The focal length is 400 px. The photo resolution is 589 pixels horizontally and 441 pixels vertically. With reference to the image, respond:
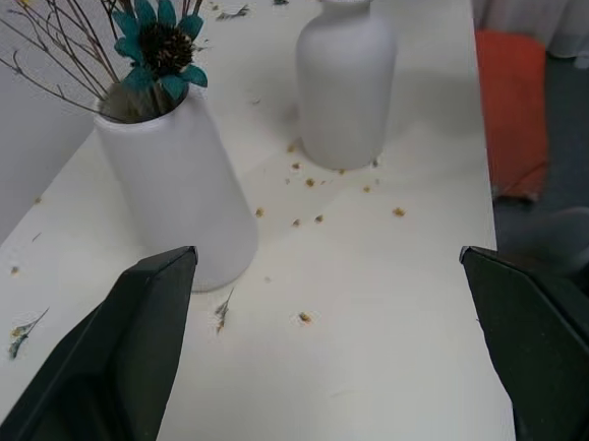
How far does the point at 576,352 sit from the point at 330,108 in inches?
10.48

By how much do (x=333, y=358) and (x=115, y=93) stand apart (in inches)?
7.74

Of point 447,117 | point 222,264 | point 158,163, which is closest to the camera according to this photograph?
point 158,163

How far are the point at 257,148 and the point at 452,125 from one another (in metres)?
0.184

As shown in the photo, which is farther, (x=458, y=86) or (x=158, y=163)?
(x=458, y=86)

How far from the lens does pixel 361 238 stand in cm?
30.8

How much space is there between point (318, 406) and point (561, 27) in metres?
1.555

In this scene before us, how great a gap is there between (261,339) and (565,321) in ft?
0.715

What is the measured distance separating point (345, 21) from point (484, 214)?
176 mm

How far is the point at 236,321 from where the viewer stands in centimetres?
27.4

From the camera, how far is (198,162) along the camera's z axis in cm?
21.8

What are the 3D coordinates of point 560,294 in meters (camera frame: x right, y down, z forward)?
(0.047, 0.013, 0.071)

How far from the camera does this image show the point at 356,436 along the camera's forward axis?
0.725 ft

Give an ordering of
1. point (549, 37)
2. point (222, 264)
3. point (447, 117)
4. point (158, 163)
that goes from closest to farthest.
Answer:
point (158, 163), point (222, 264), point (447, 117), point (549, 37)

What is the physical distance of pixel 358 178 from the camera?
0.348 meters

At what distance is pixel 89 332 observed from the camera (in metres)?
0.063

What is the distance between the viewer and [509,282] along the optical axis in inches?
3.24

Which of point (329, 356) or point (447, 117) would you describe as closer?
point (329, 356)

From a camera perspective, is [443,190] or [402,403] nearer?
[402,403]

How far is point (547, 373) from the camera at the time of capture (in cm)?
7.0

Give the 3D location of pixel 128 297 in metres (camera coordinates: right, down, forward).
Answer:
(-0.029, 0.014, 0.070)

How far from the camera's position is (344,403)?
0.233 metres

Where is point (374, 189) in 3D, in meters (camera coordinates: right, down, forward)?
(0.067, -0.026, 0.338)
